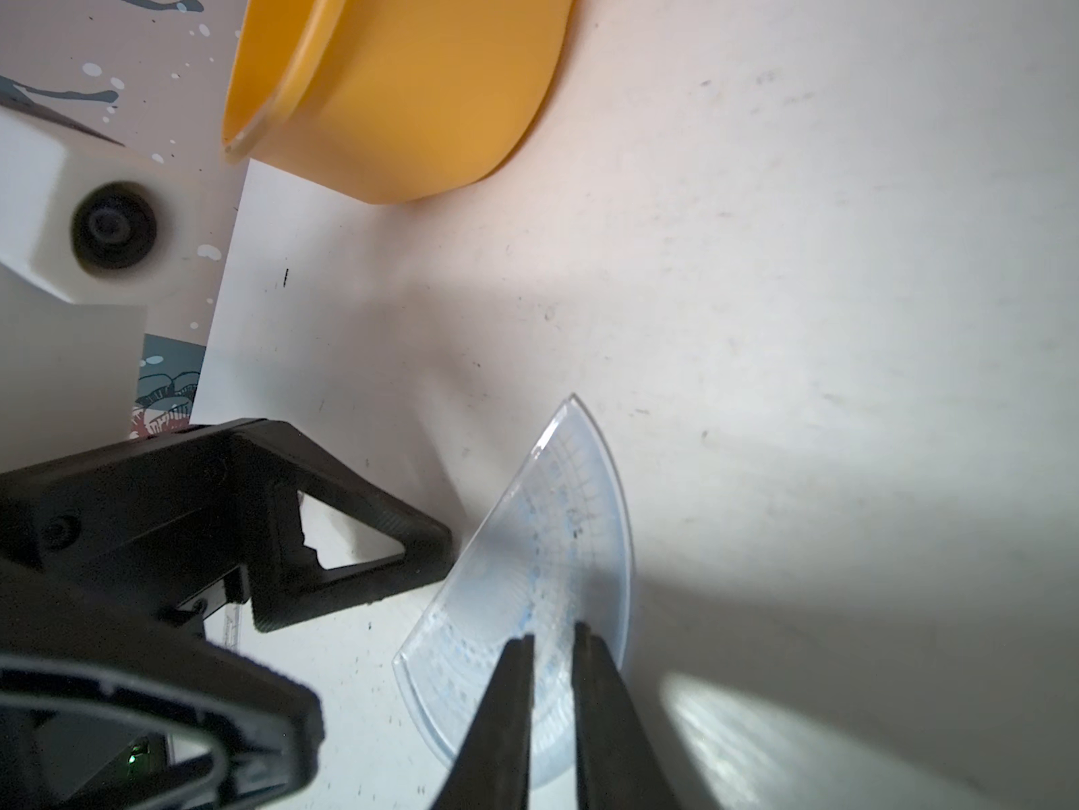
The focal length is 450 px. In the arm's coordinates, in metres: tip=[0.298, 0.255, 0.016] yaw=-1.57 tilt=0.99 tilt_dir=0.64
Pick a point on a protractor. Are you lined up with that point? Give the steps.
Protractor: at (551, 562)
Where the gripper would land if lowered straight down: (581, 652)
Error right in the picture ≈ -0.008 m
Error up in the picture ≈ 0.017 m
Picture right, in the arm's axes = (cos(yaw), sin(yaw)) = (cos(-1.57), sin(-1.57)) = (0.001, -1.000)
Picture up, in the arm's axes = (-sin(yaw), cos(yaw)) = (1.000, 0.001)
Move = error right · picture right + error up · picture up = -0.008 · (0.001, -1.000) + 0.017 · (1.000, 0.001) = (0.017, 0.008) m
New position = tip + move = (0.298, 0.255) + (0.017, 0.008) = (0.315, 0.263) m
Distance to move = √(0.017² + 0.008²) = 0.019 m
Lined up (within 0.02 m)? 0.019 < 0.02, so yes
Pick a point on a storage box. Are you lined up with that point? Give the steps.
Storage box: at (404, 98)
Where the gripper would land if lowered straight down: (581, 652)
Error right in the picture ≈ -0.021 m
Error up in the picture ≈ 0.126 m
Picture right, in the arm's axes = (cos(yaw), sin(yaw)) = (cos(-1.57), sin(-1.57)) = (0.001, -1.000)
Picture up, in the arm's axes = (-sin(yaw), cos(yaw)) = (1.000, 0.001)
Move = error right · picture right + error up · picture up = -0.021 · (0.001, -1.000) + 0.126 · (1.000, 0.001) = (0.126, 0.021) m
New position = tip + move = (0.298, 0.255) + (0.126, 0.021) = (0.424, 0.276) m
Distance to move = √(0.126² + 0.021²) = 0.128 m
Lined up (within 0.02 m)? 0.128 ≥ 0.02, so no
